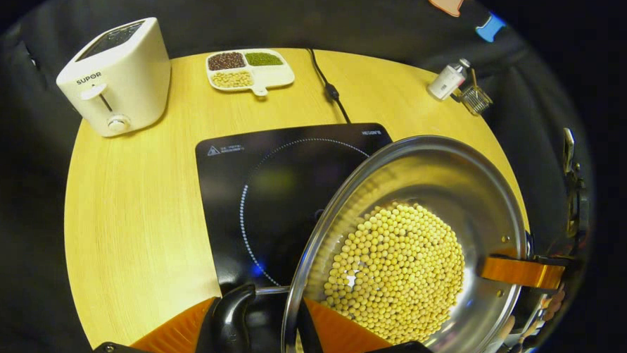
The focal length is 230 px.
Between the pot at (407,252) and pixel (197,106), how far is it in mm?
About 331 millimetres.

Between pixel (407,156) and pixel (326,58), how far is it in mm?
About 371 millimetres.

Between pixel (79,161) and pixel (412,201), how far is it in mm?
About 434 millimetres.

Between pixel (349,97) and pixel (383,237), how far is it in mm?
About 271 millimetres.

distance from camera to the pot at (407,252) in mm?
About 189 millimetres.

